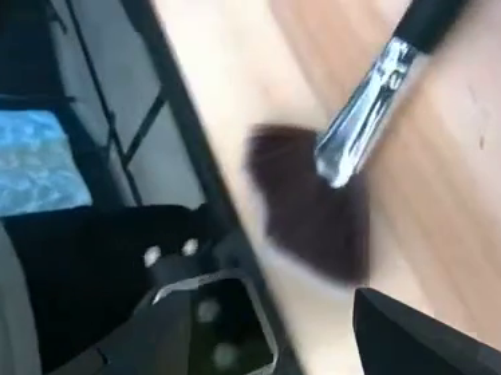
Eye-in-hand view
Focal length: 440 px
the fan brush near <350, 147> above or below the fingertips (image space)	above
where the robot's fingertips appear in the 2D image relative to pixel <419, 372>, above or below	above
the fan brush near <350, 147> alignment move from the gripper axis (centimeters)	right by 2.4, then up by 3.4
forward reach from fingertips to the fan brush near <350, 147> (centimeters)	4.0
